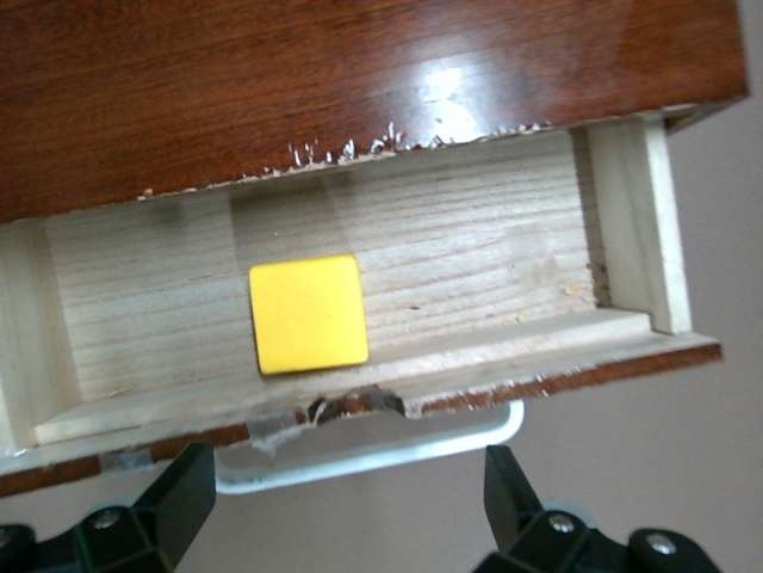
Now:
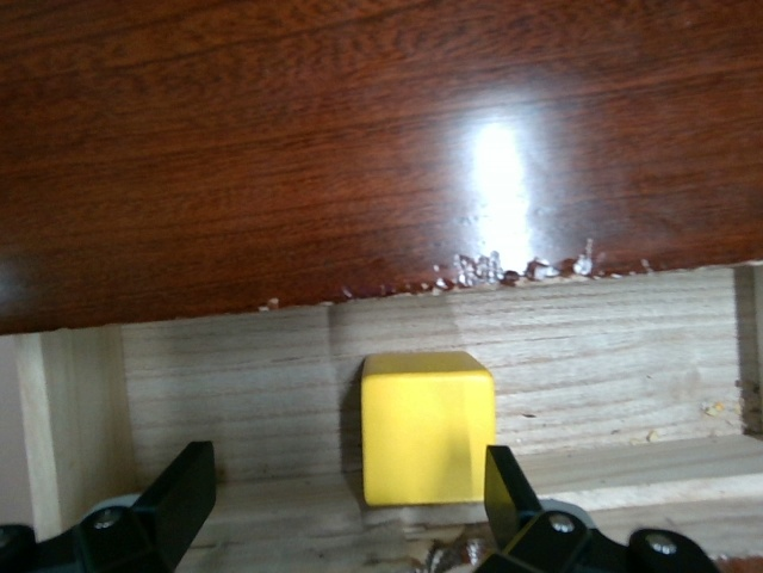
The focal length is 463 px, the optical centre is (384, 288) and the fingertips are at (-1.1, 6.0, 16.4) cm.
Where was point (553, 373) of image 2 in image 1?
[432, 269]
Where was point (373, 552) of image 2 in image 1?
[267, 407]
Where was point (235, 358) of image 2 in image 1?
[157, 280]
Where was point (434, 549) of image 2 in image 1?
[319, 401]
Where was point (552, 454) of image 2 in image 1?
[436, 338]
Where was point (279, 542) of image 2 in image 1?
[194, 412]
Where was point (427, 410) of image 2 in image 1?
[304, 290]
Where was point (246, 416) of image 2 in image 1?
[171, 329]
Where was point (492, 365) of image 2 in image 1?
[379, 267]
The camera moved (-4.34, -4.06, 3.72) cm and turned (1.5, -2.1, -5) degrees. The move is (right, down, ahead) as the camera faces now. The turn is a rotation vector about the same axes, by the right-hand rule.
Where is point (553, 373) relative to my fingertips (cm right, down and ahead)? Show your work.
Match in image 1: (432, 269)
Lens distortion: small
Corrected for the turn = (432, 269) rotated by (-1.5, 2.1, 5) degrees = (450, 286)
Disparity in x = 450 - 553 = -103 px
Pixels from centre = 450 - 384 = 66 px
Depth = (focal length · move right - pixels from centre · move ahead) / disparity = (463 · (-4.34) - 66 · 3.72) / (-103) = (-2009.42 - 245.52) / (-103) = -2254.94 / (-103) = 21.9 cm
Right of the camera = (x - centre x) · depth / focal length = (553 - 384) · 21.9 / 463 = 8.0 cm
Down from the camera = (y - centre y) · depth / focal length = (373 - 288) · 21.9 / 463 = 4.0 cm
From the fingertips = (right, down, depth) - fingertips = (8.0, 4.0, 21.9) - (-1.1, 6.0, 16.4) = (9.1, -2.0, 5.5) cm
Would the fingertips close on that exact spot? no
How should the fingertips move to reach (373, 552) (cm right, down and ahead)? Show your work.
Match in image 1: (267, 407)
Lens distortion: small
Corrected for the turn = (267, 407) rotated by (-1.5, 2.1, 5) degrees = (274, 409)
Disparity in y = 409 - 552 = -143 px
Pixels from centre = 409 - 288 = 121 px
Depth = (focal length · move down - pixels from centre · move ahead) / disparity = (463 · (-4.06) - 121 · 3.72) / (-143) = (-1879.78 - 450.12) / (-143) = -2329.9 / (-143) = 16.3 cm
Right of the camera = (x - centre x) · depth / focal length = (373 - 384) · 16.3 / 463 = -0.4 cm
Down from the camera = (y - centre y) · depth / focal length = (552 - 288) · 16.3 / 463 = 9.3 cm
From the fingertips = (right, down, depth) - fingertips = (-0.4, 9.3, 16.3) - (-1.1, 6.0, 16.4) = (0.7, 3.3, -0.1) cm
Would the fingertips close on that exact spot? no
